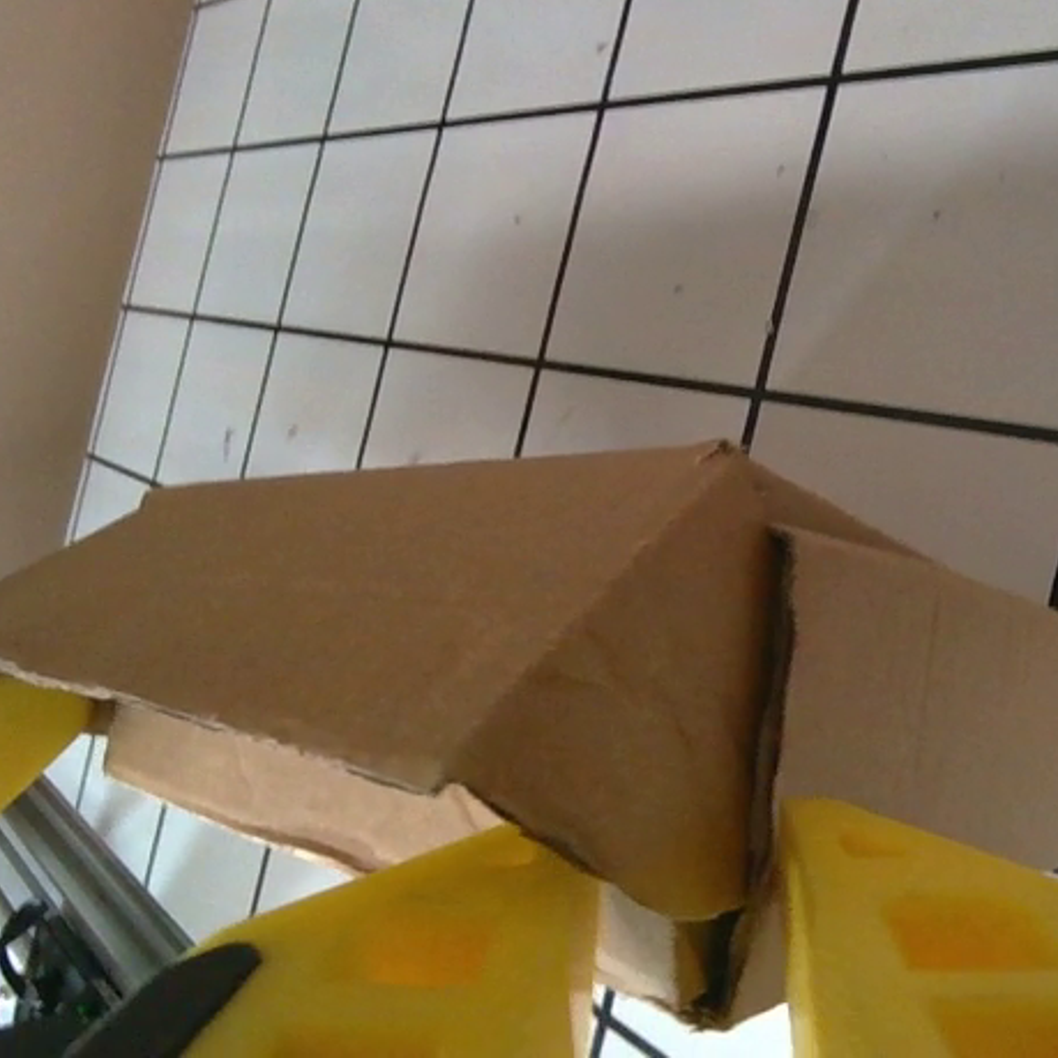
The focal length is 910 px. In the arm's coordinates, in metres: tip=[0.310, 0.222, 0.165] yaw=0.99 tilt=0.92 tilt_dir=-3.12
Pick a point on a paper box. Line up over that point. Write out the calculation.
Paper box: pixel (623, 648)
Spot straight below the gripper: (685, 850)
Gap right in the picture ≈ 0.002 m
Gap up in the picture ≈ 0.019 m
Picture right, in the arm's axes = (cos(yaw), sin(yaw)) = (cos(0.99), sin(0.99)) = (0.549, 0.836)
Picture up, in the arm's axes = (-sin(yaw), cos(yaw)) = (-0.836, 0.549)
Move = gap right × picture right + gap up × picture up = 0.002 × (0.549, 0.836) + 0.019 × (-0.836, 0.549) = (-0.015, 0.012) m
New position = tip + move = (0.310, 0.222) + (-0.015, 0.012) = (0.295, 0.234) m
Distance to move = √((-0.015)² + 0.012²) = 0.019 m
Already lined up (within 0.02 m)? 0.019 < 0.02, so yes
